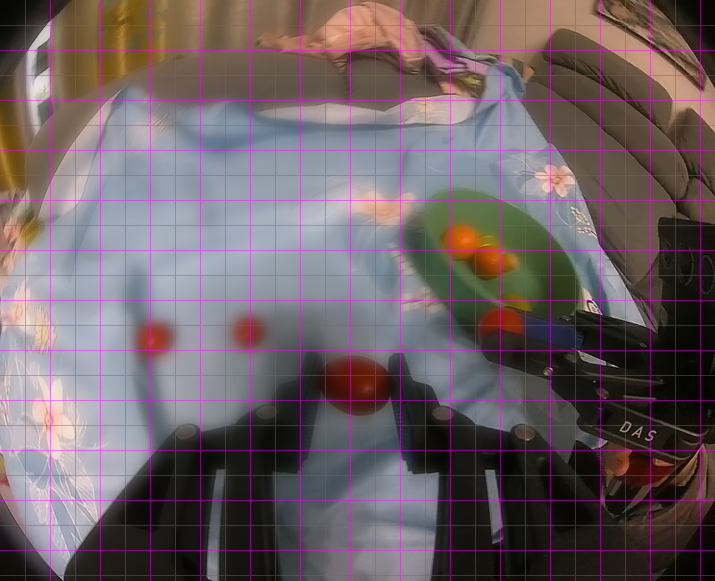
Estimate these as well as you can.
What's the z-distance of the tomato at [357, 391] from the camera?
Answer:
10.1 cm.
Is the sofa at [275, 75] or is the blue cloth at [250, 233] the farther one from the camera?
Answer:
The sofa.
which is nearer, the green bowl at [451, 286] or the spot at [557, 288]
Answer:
The green bowl at [451, 286].
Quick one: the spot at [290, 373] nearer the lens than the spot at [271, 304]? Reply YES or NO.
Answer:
YES.
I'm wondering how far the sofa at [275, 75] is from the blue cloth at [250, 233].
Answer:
39.4 cm.
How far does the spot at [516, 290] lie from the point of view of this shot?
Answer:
31.7 cm.
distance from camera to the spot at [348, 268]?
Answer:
29.8 cm.
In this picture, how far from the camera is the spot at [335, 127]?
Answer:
50.7 cm.
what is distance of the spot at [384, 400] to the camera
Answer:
10.6 cm.
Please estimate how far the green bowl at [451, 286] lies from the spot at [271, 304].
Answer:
16.9 cm.
